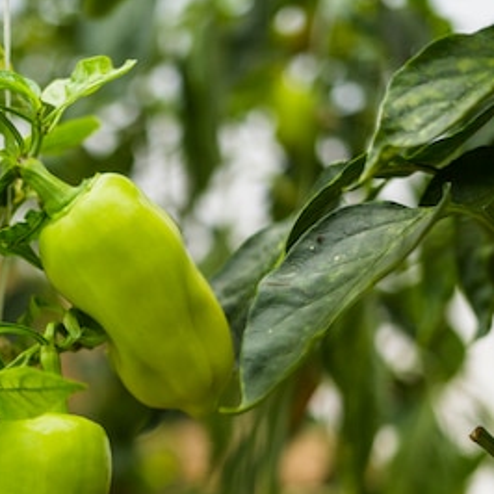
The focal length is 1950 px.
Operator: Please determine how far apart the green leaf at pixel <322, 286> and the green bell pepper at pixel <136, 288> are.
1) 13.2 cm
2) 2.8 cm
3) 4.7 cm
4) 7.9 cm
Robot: 4) 7.9 cm
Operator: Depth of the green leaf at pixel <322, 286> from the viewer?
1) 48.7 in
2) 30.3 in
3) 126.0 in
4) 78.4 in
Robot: 2) 30.3 in
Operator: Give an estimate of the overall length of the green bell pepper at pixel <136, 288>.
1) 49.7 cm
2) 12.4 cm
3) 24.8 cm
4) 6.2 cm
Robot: 2) 12.4 cm
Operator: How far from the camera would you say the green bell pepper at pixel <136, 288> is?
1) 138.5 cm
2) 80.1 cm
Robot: 2) 80.1 cm
